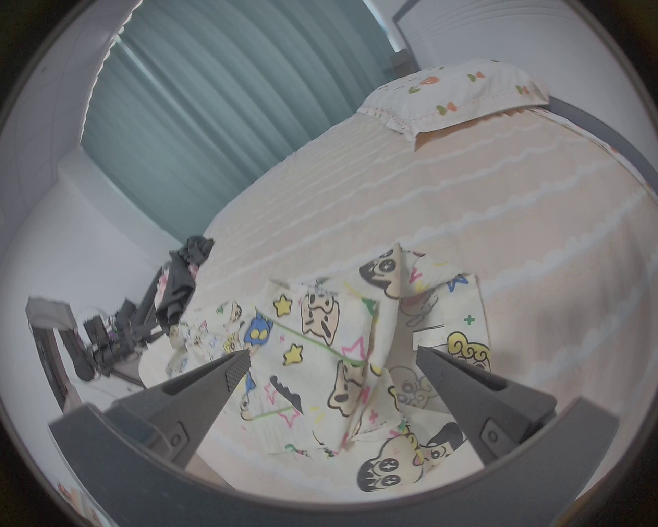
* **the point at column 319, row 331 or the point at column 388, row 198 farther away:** The point at column 388, row 198.
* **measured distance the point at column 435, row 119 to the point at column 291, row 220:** 36.8 cm.
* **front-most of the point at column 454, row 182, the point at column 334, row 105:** The point at column 454, row 182.
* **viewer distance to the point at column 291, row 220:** 39.3 cm.
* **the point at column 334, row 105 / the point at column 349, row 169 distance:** 122.3 cm.
